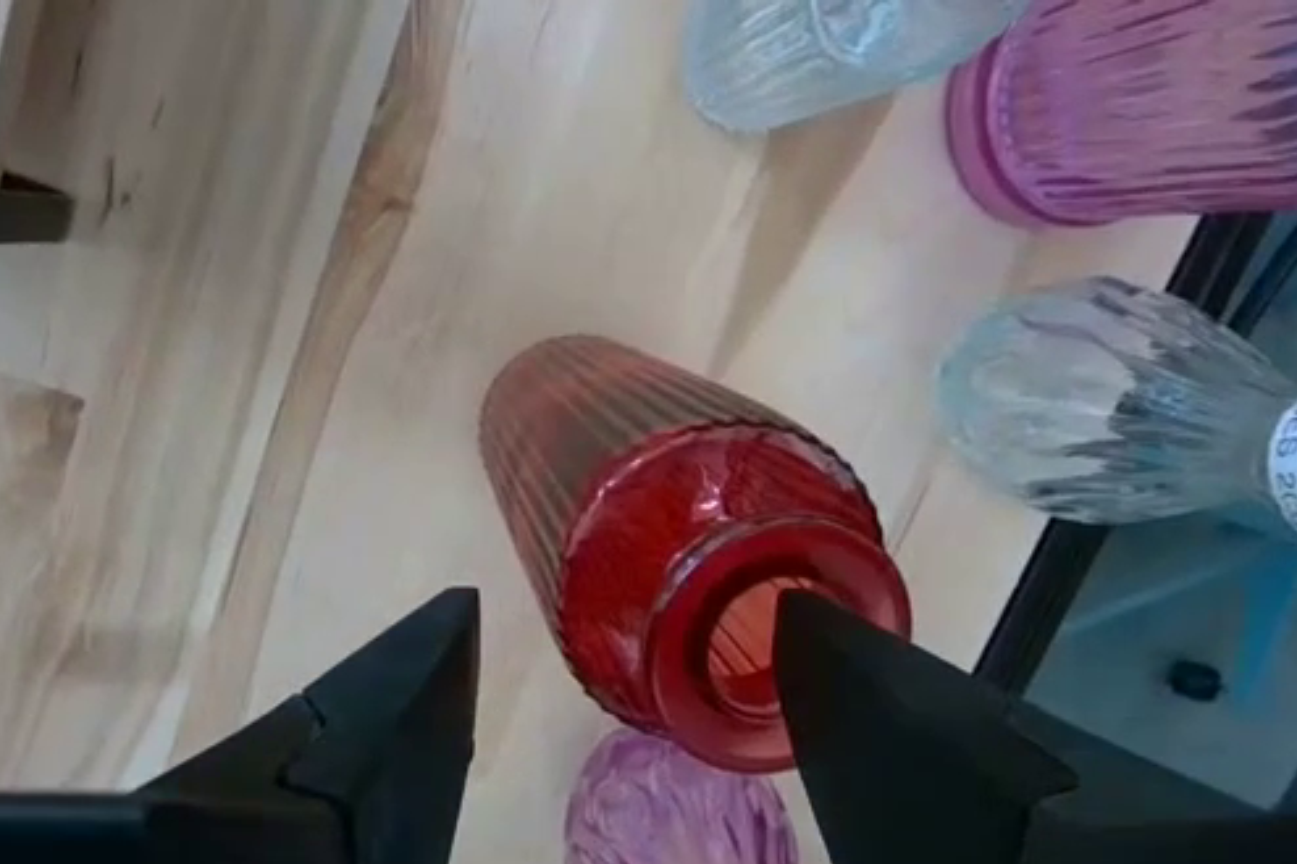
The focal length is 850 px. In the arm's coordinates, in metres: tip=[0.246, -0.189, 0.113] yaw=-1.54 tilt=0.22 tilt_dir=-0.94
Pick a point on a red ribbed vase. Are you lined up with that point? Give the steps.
Red ribbed vase: at (689, 537)
Going straight down, the gripper lands at: (637, 621)
Error right in the picture ≈ 0.007 m
Error up in the picture ≈ 0.011 m
Picture right, in the arm's axes = (cos(yaw), sin(yaw)) = (cos(-1.54), sin(-1.54)) = (0.031, -1.000)
Picture up, in the arm's axes = (-sin(yaw), cos(yaw)) = (1.000, 0.031)
Move = error right * picture right + error up * picture up = 0.007 * (0.031, -1.000) + 0.011 * (1.000, 0.031) = (0.011, -0.007) m
Target = tip + move = (0.246, -0.189) + (0.011, -0.007) = (0.257, -0.196) m
Length of the move = sqrt(0.011^2 + (-0.007)^2) = 0.013 m
Lined up (within 0.02 m)? 0.013 < 0.02, so yes
